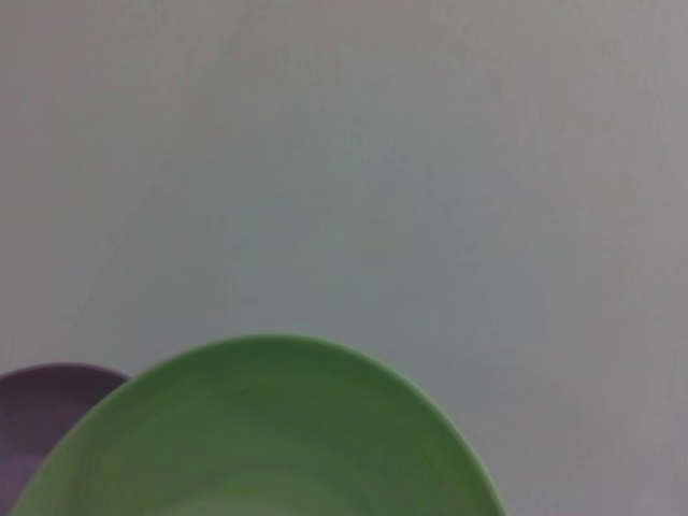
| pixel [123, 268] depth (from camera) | 63.2 cm |
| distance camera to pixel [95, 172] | 67.3 cm |
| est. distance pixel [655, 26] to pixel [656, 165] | 15.4 cm |
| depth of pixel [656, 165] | 60.2 cm |
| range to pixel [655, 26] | 65.0 cm |
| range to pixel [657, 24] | 65.1 cm |
